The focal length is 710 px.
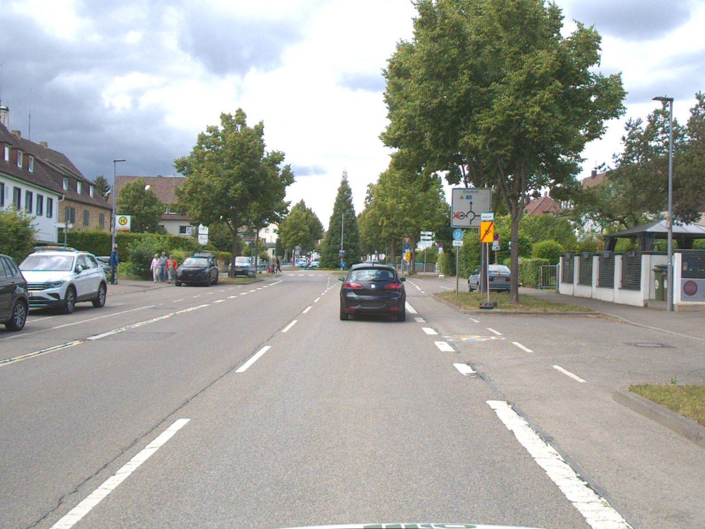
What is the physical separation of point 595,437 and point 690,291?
53.8 ft

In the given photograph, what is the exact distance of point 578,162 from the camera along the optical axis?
2954 cm

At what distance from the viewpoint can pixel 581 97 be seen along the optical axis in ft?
73.2

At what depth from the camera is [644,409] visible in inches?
289

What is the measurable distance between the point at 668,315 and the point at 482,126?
7505 millimetres

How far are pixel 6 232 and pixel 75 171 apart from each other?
57.5m

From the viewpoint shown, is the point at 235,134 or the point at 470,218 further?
the point at 235,134

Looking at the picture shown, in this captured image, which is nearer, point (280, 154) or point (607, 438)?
point (607, 438)

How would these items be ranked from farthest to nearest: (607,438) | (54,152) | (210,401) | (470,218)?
1. (54,152)
2. (470,218)
3. (210,401)
4. (607,438)

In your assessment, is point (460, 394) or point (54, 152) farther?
point (54, 152)

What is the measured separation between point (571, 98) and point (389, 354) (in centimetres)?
1426

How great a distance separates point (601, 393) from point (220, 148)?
4516 cm

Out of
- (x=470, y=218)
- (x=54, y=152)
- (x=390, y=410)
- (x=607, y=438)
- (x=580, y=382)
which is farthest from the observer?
(x=54, y=152)

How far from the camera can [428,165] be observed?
2887 cm

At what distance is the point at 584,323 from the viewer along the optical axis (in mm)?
17924

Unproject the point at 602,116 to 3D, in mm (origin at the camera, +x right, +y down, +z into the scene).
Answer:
(7868, -4449, 22078)

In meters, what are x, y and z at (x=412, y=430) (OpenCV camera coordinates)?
(0.57, 1.50, 6.75)

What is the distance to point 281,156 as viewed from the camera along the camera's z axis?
4975 centimetres

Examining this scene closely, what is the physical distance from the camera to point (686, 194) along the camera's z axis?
20.2m

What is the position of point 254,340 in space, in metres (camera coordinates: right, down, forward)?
(-1.87, 1.38, 13.73)

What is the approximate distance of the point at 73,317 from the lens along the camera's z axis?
18.3 metres

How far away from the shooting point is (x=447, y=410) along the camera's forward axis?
24.1ft

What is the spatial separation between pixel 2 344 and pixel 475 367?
830cm
